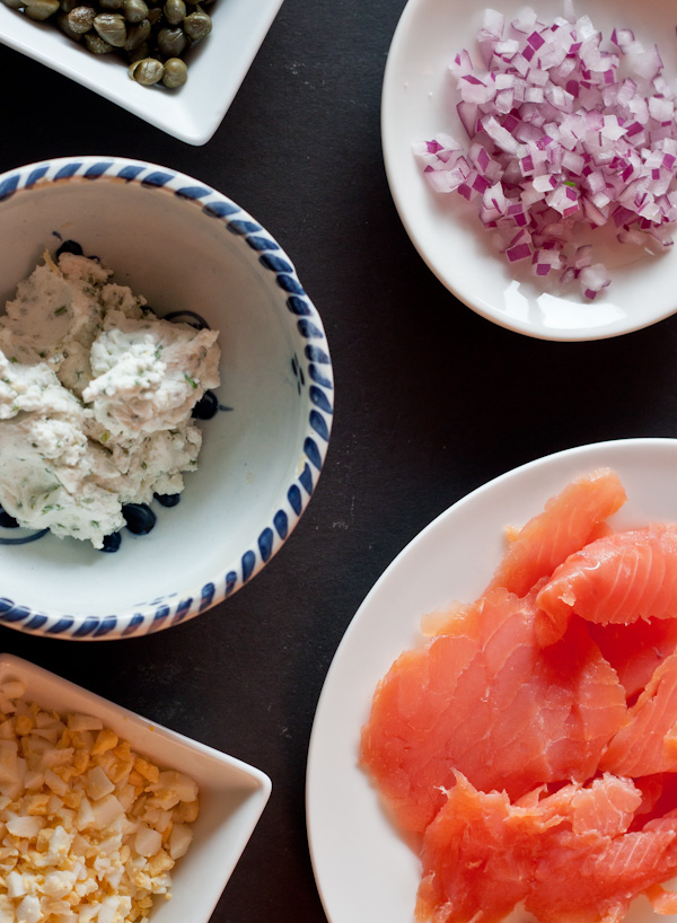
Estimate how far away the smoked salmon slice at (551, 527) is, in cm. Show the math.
Edge pixels: (492, 584), (619, 479)
Real size ≈ 5.5 cm
Size in pixels = √((619 − 492)² + (584 − 479)²) = 165 px
Focal length ≈ 2500 px
Distance = focal length × real size / size in pixels = 2500 × 5.5 / 165 = 83.3 cm
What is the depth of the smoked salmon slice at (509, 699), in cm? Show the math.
Edge pixels: (375, 788), (598, 647)
Real size ≈ 8.8 cm
Size in pixels = √((598 − 375)² + (788 − 647)²) = 264 px
Distance = focal length × real size / size in pixels = 2500 × 8.8 / 264 = 83.3 cm
